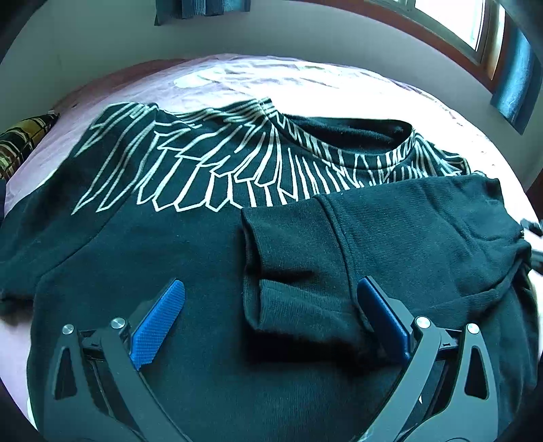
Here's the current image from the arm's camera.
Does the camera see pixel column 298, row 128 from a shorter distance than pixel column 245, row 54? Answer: Yes.
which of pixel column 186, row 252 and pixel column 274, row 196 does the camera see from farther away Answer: Pixel column 274, row 196.
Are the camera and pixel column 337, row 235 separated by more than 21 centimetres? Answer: No.
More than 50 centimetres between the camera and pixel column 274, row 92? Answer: No.
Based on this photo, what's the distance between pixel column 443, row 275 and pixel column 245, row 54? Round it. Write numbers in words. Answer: Seventy centimetres.
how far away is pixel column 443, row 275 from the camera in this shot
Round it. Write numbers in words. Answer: Twelve centimetres.
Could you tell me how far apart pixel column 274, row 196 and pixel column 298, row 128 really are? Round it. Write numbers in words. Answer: Eight centimetres.
